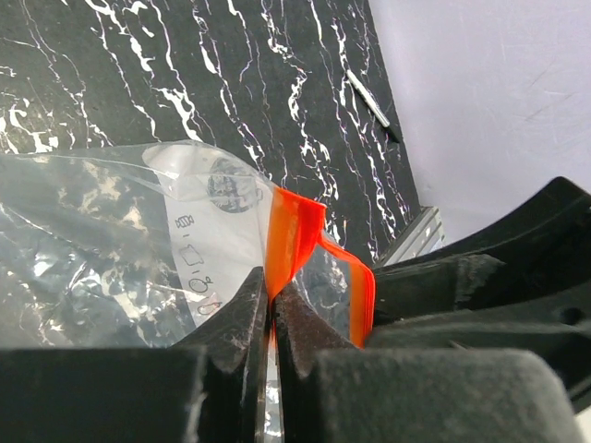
In three-dimensional space, how far apart are the spot at (529,114) and the spot at (472,152) in centimeters? Roughly 10.0 cm.
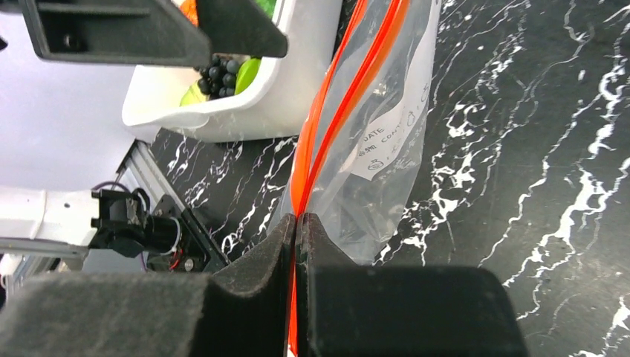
In three-dimensional space, how far apart are the spot at (506,143) and the spot at (46,294) in centimeters? Roughly 36.3 cm.
